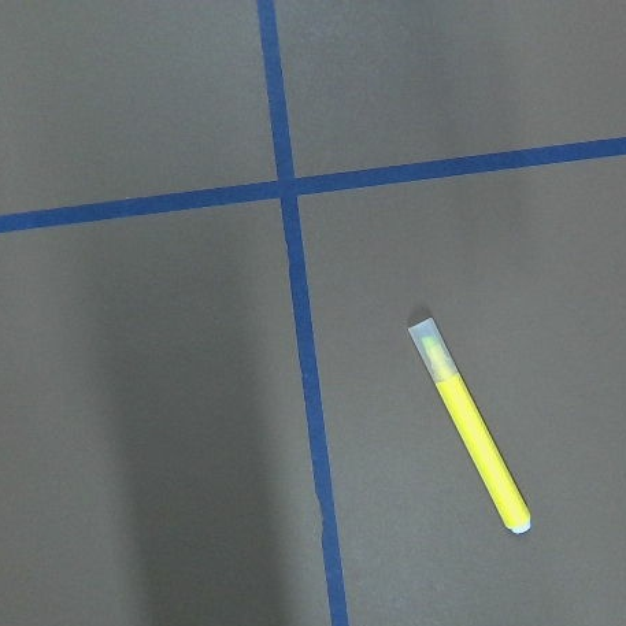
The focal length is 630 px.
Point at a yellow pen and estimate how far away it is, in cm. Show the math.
Pixel: (473, 428)
Opposite edges: (418, 321), (524, 531)
Apparent span = √((524 - 418)² + (531 - 321)²) = 235 px
Real span ≈ 13.6 cm
Depth = focal length · real span / apparent span = 630 · 13.6 / 235 = 36.5 cm
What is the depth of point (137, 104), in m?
0.370
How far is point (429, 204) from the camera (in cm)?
37.0
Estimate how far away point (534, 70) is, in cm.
36.7
